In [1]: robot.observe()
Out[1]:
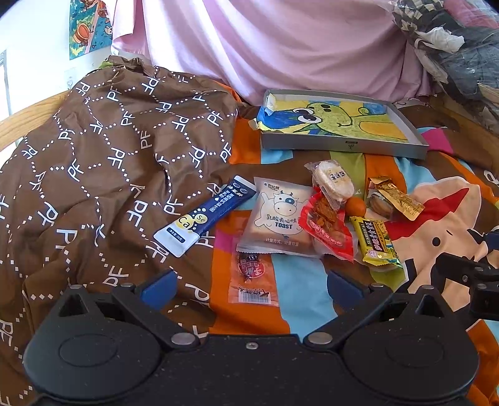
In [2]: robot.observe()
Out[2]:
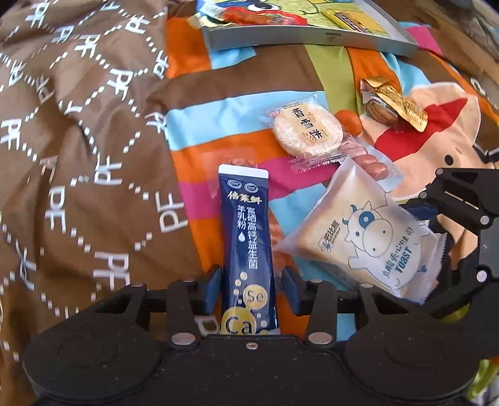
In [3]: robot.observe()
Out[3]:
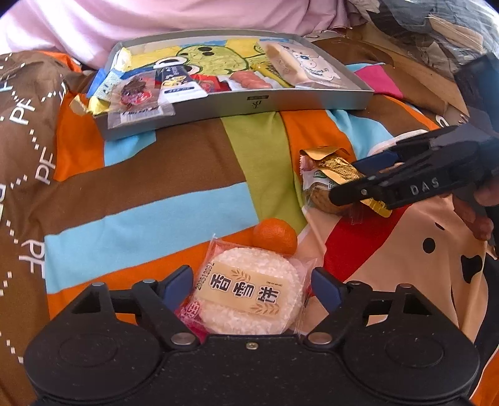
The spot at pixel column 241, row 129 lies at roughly 232 mm from the camera.
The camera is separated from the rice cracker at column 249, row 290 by 146 mm.
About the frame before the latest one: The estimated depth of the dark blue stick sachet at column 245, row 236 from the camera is 153 mm.
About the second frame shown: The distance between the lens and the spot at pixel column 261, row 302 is 134 mm.
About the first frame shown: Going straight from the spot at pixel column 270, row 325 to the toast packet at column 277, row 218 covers 148 mm.
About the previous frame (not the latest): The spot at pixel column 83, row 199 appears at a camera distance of 144 mm.
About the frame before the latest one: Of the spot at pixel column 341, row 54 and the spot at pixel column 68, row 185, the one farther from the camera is the spot at pixel column 341, row 54.
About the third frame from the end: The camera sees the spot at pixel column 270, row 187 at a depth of 342 mm.
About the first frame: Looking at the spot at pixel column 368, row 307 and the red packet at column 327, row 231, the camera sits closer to the spot at pixel column 368, row 307.
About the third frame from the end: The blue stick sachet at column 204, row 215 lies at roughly 302 mm from the camera.
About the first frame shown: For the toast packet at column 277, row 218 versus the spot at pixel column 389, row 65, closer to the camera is the toast packet at column 277, row 218.
